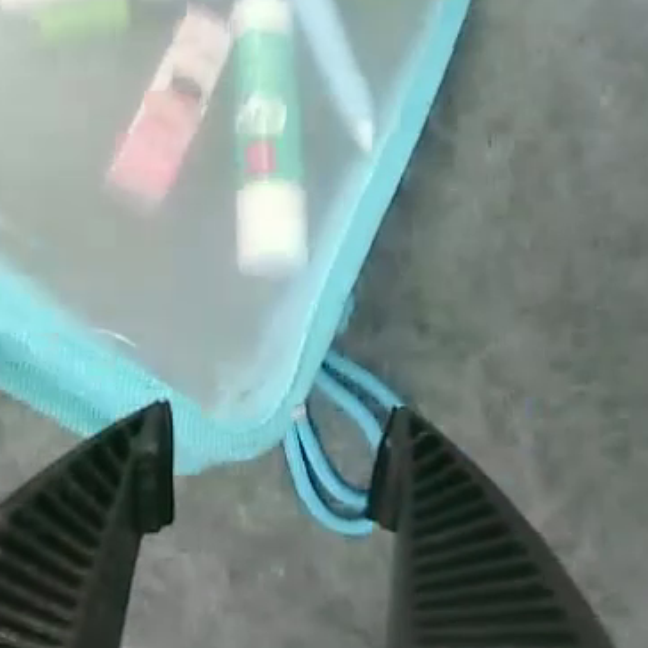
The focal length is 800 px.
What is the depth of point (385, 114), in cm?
27.4
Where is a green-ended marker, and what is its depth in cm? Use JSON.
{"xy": [267, 127], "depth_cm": 26.6}
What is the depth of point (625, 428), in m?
0.30
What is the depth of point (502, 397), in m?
0.30
